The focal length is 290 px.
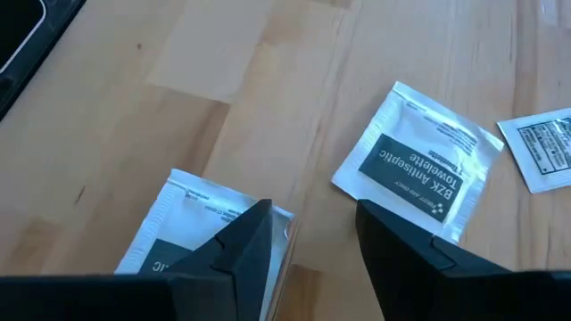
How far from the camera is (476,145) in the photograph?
0.385ft

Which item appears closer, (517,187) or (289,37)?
(517,187)

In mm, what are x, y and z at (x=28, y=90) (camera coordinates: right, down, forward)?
(-111, -30, 122)

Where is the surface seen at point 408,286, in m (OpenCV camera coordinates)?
(0.028, 0.030, 0.069)

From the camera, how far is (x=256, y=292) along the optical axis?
0.261 ft

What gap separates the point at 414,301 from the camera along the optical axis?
0.219ft

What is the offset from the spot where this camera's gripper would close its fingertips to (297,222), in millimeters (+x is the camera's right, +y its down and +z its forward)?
(-7, 4, -1)

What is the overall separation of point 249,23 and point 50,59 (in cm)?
9.0

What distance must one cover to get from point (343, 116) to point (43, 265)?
0.408 ft

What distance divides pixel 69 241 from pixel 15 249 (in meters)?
0.018

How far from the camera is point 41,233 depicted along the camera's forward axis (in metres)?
0.104

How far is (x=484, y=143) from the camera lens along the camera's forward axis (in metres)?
0.118

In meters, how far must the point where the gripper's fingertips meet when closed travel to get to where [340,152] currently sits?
0.026

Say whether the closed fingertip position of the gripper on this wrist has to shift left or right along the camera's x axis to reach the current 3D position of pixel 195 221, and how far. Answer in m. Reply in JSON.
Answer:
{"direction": "left", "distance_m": 0.044}

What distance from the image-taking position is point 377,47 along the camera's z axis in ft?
0.436

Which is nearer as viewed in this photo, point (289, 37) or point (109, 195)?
point (109, 195)

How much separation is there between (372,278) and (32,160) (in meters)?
0.134

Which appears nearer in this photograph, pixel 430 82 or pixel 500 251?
pixel 500 251

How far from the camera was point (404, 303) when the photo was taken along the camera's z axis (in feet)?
0.234

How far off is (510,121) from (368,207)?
80 mm

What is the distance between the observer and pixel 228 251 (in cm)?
6.7

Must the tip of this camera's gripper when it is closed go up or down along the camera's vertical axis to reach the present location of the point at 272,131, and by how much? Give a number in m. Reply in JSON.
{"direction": "up", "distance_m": 0.031}

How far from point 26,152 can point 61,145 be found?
1.3cm

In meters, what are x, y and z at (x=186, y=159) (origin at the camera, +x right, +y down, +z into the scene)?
(-0.040, -0.001, 0.114)

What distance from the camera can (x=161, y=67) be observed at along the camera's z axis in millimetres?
127
